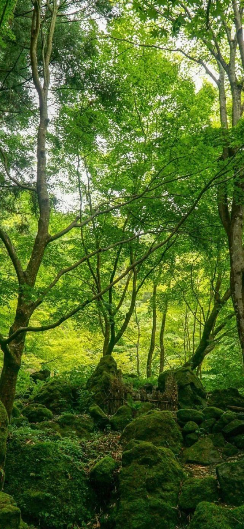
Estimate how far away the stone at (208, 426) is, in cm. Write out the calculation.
Endpoints: (213, 418), (206, 433)
True size ≈ 31.2 cm
Apparent size = √((213 - 206)² + (433 - 418)²) = 17 px
Focal length ≈ 330 px
Distance from the camera = focal length · true size / apparent size = 330 · 31.2 / 17 = 605.6 cm
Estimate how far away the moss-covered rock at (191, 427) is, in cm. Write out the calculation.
Endpoints: (181, 430), (198, 425)
True size ≈ 31.6 cm
Apparent size = √((198 - 181)² + (430 - 425)²) = 18 px
Distance from the camera = focal length · true size / apparent size = 330 · 31.6 / 18 = 579.3 cm
